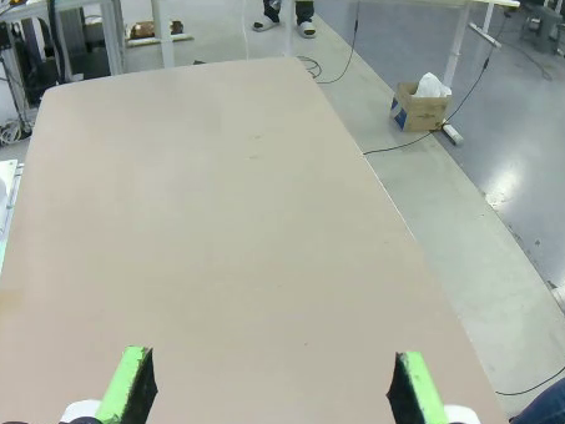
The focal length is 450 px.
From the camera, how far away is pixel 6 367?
1.491 ft

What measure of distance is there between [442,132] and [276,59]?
1.793 meters

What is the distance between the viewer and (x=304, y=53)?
3166mm

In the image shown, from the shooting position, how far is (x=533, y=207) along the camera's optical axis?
2.132 meters

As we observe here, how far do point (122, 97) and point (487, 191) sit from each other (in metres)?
1.922

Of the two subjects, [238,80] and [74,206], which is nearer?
[74,206]

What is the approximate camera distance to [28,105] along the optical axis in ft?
7.120

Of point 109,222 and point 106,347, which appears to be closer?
point 106,347

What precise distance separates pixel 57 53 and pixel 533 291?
263.4 centimetres

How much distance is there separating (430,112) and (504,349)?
1.399m

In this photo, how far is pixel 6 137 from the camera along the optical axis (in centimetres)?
215.0

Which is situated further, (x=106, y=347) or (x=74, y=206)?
(x=74, y=206)

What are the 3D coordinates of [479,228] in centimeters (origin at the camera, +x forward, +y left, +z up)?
(198.6, -93.6, -7.2)

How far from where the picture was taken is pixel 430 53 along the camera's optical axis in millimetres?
3401

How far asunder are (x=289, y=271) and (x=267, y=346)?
0.118m

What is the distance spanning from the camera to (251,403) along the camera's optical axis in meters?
0.460

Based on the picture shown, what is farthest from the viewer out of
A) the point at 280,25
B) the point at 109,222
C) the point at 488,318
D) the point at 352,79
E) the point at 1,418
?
the point at 280,25

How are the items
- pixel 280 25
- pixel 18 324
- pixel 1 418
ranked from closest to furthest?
1. pixel 1 418
2. pixel 18 324
3. pixel 280 25

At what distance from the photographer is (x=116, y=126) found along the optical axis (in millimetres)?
815

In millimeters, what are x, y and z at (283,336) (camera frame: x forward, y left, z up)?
(525, -3, -149)

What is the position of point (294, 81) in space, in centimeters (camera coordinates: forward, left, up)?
(96.9, -3.1, 29.0)

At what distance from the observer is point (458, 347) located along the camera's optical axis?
0.522 m

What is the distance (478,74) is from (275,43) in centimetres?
162.5
